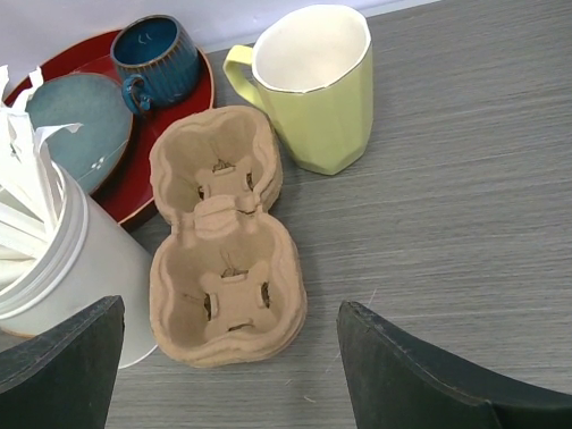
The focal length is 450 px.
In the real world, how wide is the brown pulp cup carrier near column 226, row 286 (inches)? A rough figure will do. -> Best guess: 4 in.
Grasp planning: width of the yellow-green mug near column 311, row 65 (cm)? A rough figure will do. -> Around 8 cm, I'd say.
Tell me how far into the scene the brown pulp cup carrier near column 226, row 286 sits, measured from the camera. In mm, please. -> Looks like 347 mm.
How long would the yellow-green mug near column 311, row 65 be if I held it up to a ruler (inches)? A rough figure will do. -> 5 in.
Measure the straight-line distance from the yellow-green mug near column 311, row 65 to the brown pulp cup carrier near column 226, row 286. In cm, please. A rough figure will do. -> roughly 19 cm
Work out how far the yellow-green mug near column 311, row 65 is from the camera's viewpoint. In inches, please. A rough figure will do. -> The camera is 14 in from the yellow-green mug near column 311, row 65.
